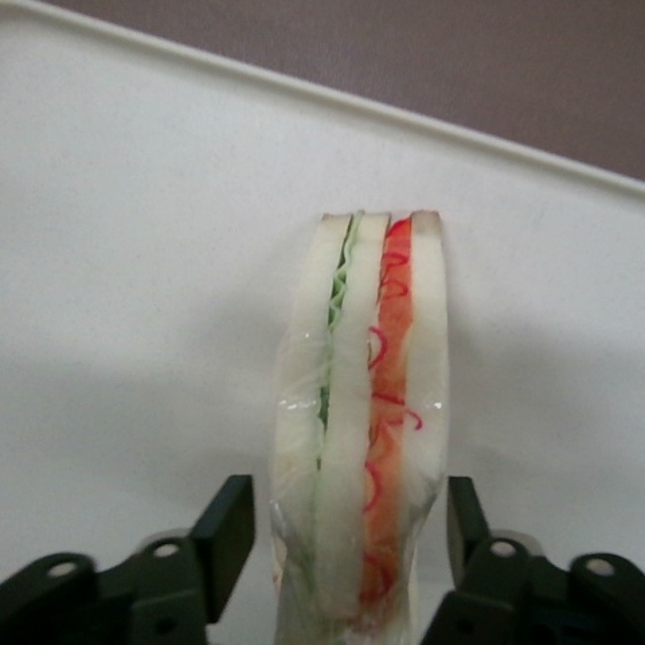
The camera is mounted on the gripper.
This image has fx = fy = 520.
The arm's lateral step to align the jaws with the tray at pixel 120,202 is 0.09 meters to the left.
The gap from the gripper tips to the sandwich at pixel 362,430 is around 0.03 meters.
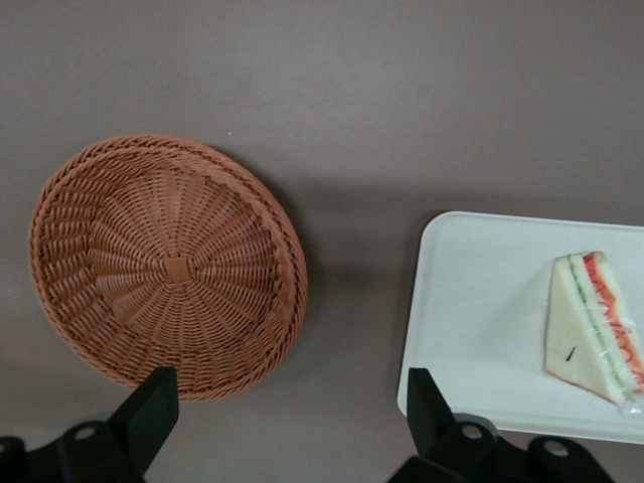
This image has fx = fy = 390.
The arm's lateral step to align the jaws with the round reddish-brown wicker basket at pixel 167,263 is 0.16 meters to the left.
